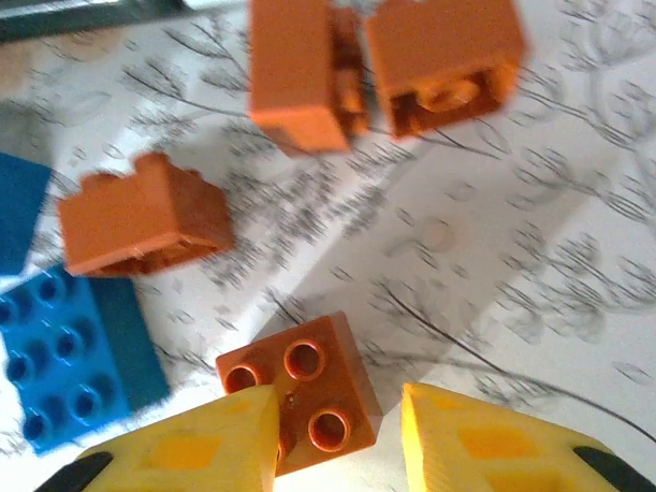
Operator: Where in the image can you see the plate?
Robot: I can't spot any plate.
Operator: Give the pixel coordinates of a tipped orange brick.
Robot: column 146, row 221
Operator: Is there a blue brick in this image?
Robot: Yep.
